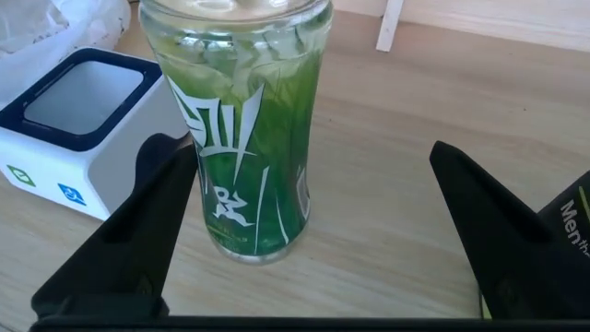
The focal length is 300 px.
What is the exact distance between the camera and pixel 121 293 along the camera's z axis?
2.66 inches

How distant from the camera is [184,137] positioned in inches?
10.20

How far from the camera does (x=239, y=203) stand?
15.3cm

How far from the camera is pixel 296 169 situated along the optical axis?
156 mm

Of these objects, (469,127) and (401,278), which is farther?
(469,127)

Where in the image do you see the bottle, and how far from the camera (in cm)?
[250,137], 12.2 cm

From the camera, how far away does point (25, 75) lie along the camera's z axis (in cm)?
27.7

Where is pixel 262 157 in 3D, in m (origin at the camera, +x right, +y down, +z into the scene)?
(-0.014, -0.004, 0.132)

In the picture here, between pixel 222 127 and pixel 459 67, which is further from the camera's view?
pixel 459 67

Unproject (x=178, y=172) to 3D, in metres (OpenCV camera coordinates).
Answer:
(-0.042, 0.002, 0.109)

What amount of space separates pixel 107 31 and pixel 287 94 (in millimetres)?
330

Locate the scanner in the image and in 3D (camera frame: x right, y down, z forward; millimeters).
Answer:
(78, 129), at (-138, -23, 190)

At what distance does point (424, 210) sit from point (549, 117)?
20.4 centimetres

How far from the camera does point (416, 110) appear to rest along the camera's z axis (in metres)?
0.315

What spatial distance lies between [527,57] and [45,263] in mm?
549

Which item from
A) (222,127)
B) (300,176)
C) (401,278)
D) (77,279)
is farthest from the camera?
(401,278)

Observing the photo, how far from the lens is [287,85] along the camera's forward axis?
4.35 inches

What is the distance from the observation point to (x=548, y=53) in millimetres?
396

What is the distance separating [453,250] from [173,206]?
0.199 m
